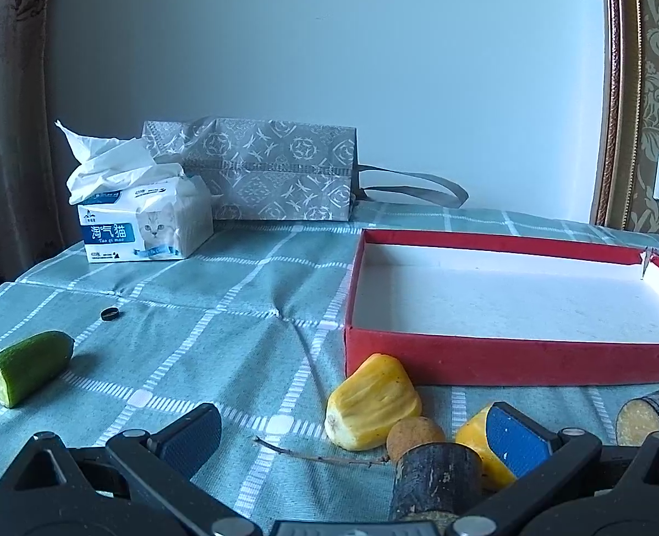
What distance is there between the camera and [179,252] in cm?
40.2

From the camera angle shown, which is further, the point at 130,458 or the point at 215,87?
the point at 215,87

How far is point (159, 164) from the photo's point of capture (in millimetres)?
402

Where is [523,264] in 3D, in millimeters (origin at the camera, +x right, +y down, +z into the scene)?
(185, -6, 363)

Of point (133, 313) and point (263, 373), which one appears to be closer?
point (263, 373)

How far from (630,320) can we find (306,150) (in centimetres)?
39.4

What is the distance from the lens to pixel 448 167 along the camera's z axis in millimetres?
736

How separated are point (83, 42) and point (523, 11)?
973 millimetres

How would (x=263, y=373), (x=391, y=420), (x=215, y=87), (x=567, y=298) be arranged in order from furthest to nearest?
(x=215, y=87), (x=567, y=298), (x=263, y=373), (x=391, y=420)

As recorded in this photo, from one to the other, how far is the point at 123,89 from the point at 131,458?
963mm

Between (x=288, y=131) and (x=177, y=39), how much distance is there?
0.508 m

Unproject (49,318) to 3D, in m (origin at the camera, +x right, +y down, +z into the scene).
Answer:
(-0.244, 0.037, 0.295)

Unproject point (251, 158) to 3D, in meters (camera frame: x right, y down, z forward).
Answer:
(-0.097, -0.138, 0.497)

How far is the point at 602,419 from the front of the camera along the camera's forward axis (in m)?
0.181

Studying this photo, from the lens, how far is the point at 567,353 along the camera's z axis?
0.642 feet

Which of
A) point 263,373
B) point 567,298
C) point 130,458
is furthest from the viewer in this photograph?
point 567,298

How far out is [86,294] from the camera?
334 mm

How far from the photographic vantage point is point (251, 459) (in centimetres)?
17.2

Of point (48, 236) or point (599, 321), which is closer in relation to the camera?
point (599, 321)

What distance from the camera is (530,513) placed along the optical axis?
5.6 cm

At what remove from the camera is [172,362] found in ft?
0.798

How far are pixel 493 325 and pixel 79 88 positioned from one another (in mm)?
1042

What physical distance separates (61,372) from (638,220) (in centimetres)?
85.1
